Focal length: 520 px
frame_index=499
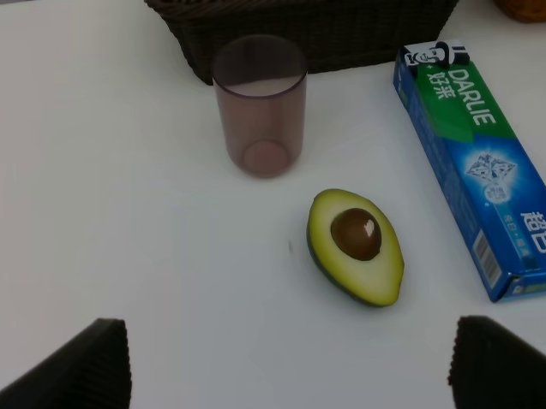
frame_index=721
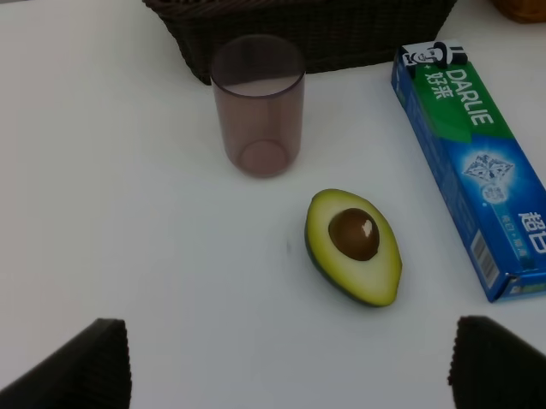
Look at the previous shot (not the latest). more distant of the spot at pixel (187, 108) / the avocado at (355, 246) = the spot at pixel (187, 108)
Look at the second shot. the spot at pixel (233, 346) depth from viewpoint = 349 mm
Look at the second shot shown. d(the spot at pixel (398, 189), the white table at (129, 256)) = 216 mm
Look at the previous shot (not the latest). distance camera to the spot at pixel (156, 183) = 422 mm
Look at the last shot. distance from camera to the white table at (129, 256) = 384 mm
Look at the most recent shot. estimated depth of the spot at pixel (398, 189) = 420 mm
